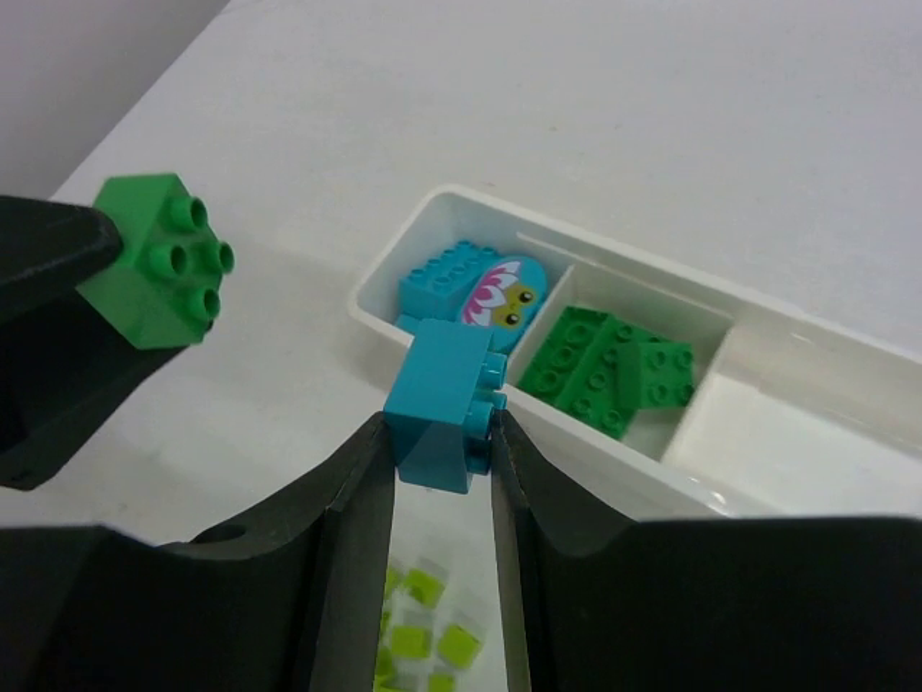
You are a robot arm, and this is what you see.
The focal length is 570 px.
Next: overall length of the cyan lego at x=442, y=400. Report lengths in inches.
1.7 inches.
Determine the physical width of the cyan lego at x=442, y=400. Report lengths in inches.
0.9 inches.
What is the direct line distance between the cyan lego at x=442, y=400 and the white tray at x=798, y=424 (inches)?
8.9 inches.
